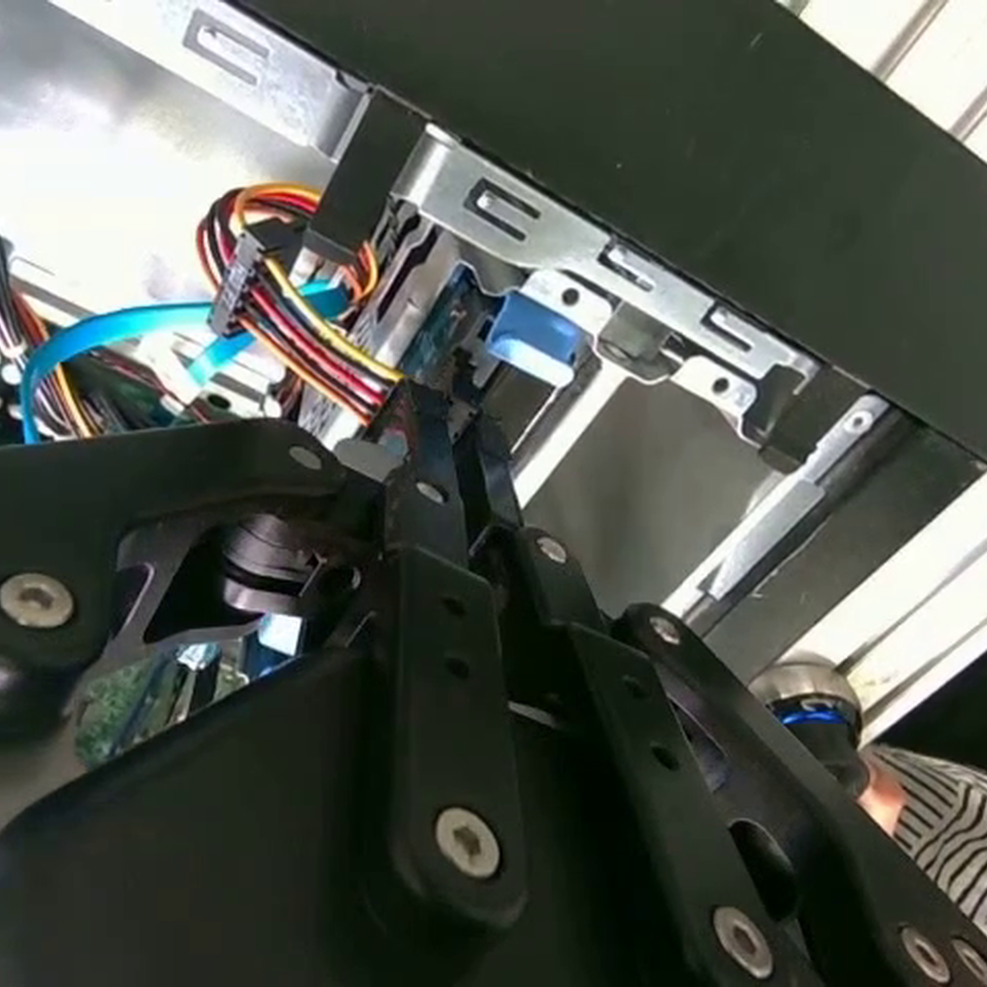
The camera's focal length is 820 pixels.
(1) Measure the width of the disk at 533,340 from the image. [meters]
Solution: 0.012 m
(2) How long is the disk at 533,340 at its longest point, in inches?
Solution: 0.7 in
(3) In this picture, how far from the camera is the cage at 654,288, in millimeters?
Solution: 135 mm
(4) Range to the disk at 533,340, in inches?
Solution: 5.9 in
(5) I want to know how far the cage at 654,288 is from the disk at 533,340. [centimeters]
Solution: 2.4 cm
